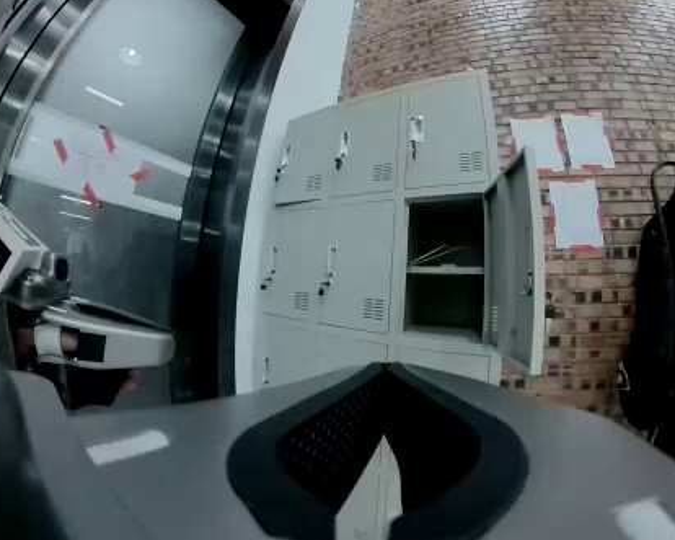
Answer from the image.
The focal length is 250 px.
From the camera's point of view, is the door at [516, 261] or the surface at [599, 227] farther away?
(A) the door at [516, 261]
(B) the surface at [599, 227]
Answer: (B)
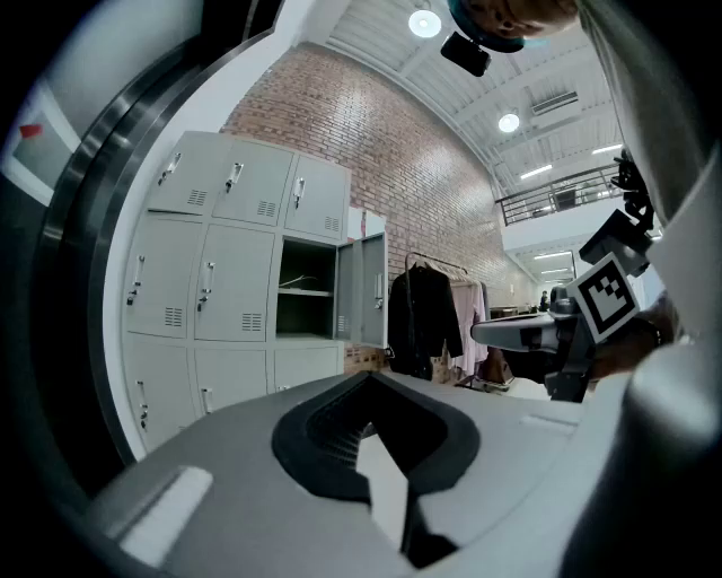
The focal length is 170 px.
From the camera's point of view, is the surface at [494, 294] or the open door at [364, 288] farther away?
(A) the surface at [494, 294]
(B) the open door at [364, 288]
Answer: (A)
